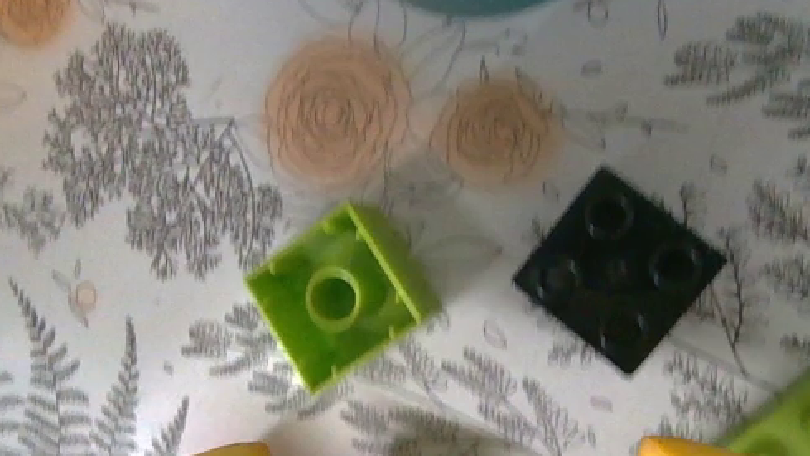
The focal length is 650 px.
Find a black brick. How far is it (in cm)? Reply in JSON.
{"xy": [618, 264], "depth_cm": 12.8}
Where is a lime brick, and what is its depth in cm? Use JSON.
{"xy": [343, 294], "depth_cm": 14.7}
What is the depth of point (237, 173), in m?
0.174
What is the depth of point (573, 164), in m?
0.152
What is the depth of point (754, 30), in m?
0.143
